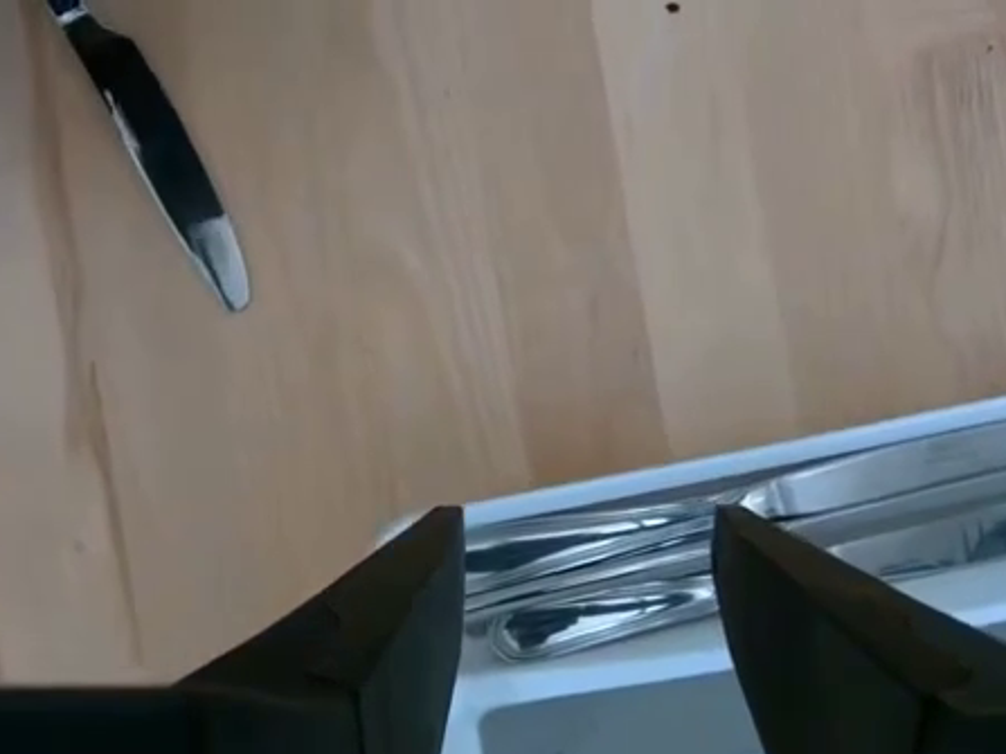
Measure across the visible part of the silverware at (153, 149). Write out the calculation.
Physical span ≈ 2.1 cm
Endpoints: (133, 161), (186, 132)
Span in pixels = √((186 - 133)² + (161 - 132)²) = 60 px
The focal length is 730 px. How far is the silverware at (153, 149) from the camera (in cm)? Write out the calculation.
Depth = focal length × physical span / span in pixels = 730 × 2.1 / 60 = 25.6 cm
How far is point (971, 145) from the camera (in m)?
0.254
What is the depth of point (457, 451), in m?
0.248
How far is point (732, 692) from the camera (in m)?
0.244
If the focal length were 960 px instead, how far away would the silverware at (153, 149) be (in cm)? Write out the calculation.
Depth = focal length × physical span / span in pixels = 960 × 2.1 / 60 = 33.6 cm
